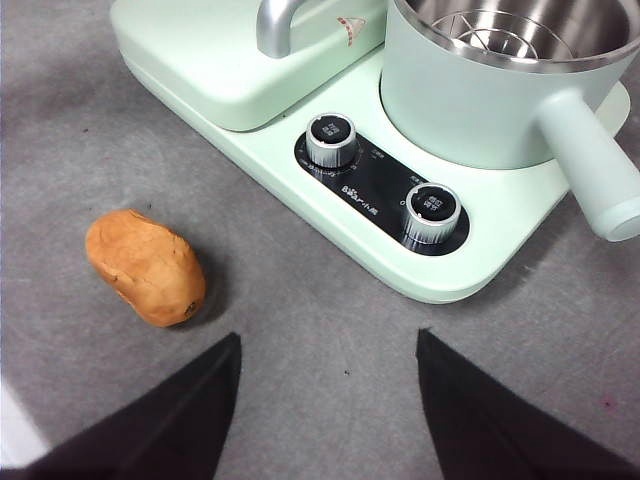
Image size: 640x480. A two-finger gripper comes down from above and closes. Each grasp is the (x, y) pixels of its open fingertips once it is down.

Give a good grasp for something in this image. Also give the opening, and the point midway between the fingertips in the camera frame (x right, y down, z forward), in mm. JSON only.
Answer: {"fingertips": [[109, 311], [196, 238]], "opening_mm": 73, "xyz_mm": [-118, 24, 307]}

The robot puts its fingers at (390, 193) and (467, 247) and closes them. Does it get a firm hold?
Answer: Yes

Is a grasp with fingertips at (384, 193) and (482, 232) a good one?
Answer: Yes

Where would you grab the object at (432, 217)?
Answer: [[386, 205], [472, 233]]

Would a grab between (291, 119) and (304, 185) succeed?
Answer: No

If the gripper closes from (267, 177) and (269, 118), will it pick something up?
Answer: No

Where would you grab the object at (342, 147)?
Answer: [[315, 107], [335, 192]]

